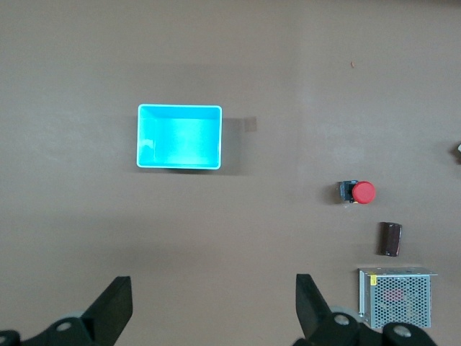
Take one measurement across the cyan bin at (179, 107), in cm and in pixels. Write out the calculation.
Actual size: about 15.7 cm
Opposite edges: (137, 136), (220, 138)
Size in pixels = sqrt((220 - 137)^2 + (138 - 136)^2) = 83 px
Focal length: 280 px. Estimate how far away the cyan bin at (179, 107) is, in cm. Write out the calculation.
Depth = focal length * actual size / size in pixels = 280 * 15.7 / 83 = 53.0 cm
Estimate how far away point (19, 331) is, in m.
0.56
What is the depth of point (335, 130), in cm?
54.5
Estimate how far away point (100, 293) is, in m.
0.56
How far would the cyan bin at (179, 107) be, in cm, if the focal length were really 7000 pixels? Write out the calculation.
Depth = focal length * actual size / size in pixels = 7000 * 15.7 / 83 = 1324.1 cm
